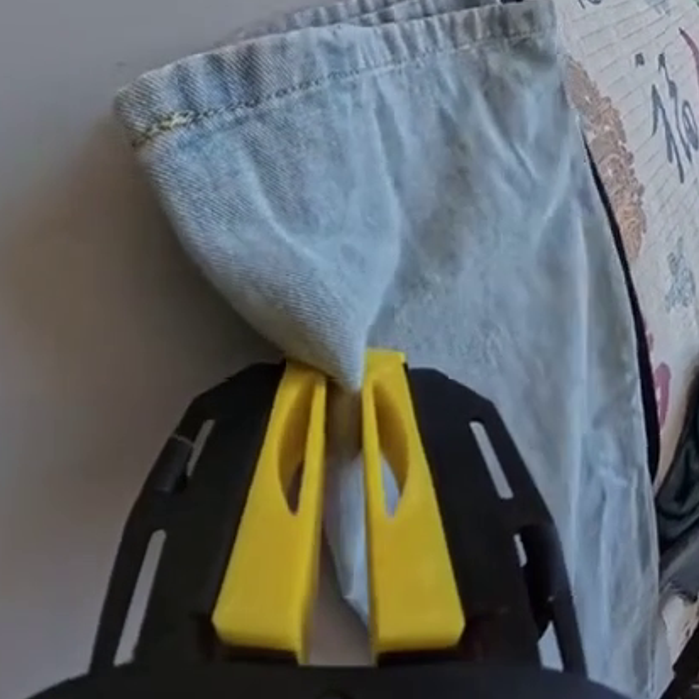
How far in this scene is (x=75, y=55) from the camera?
144 millimetres

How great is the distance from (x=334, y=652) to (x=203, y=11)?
321 mm

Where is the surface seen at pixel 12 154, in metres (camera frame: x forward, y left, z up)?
(0.139, 0.124, 0.071)

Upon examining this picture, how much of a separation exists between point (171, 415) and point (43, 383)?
5.2 centimetres

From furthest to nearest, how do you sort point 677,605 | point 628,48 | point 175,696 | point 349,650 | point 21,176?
1. point 677,605
2. point 628,48
3. point 349,650
4. point 21,176
5. point 175,696

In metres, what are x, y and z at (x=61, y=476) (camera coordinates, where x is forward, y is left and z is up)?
(0.160, 0.111, -0.049)

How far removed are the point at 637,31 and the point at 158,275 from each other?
47.1 cm

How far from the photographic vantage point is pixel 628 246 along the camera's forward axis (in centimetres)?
33.3

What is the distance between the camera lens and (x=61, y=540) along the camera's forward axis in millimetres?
159

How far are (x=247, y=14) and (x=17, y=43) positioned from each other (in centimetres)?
9.8

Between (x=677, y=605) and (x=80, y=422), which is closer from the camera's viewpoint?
(x=80, y=422)

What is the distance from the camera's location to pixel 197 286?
7.09 inches

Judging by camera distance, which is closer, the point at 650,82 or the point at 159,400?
the point at 159,400

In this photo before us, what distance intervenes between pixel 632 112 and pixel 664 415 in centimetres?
28.6

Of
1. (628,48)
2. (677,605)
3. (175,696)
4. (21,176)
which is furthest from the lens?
(677,605)

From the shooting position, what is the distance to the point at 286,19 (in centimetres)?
18.2

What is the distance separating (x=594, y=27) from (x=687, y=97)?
0.19 m

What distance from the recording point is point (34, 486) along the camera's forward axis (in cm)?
15.4

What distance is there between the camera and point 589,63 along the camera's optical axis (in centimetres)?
30.1

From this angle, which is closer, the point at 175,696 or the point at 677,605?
the point at 175,696

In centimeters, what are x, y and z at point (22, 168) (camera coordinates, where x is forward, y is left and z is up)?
(14.2, 12.0, 6.6)

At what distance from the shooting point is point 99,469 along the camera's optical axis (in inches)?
6.58

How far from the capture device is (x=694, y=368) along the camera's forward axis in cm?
43.2
